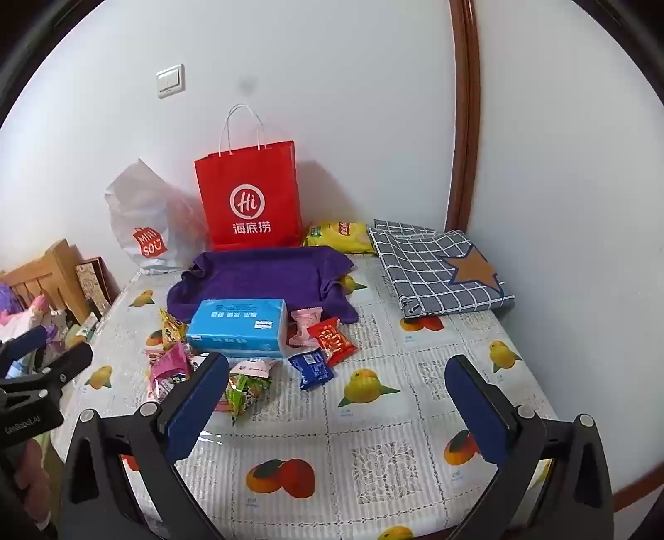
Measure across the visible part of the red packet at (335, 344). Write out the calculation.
Physical size ~ 7.0 cm
Endpoints: (321, 321), (344, 359)
Size in the image = sqrt((344 - 321)**2 + (359 - 321)**2) = 44 px
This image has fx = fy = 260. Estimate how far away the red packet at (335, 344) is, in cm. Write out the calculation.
Depth = focal length * physical size / size in the image = 260 * 7.0 / 44 = 41.4 cm
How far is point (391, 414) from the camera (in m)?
0.301
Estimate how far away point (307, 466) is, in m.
0.245
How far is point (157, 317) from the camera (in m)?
0.448
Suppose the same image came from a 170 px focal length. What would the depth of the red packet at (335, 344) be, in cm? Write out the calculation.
Depth = focal length * physical size / size in the image = 170 * 7.0 / 44 = 27.0 cm
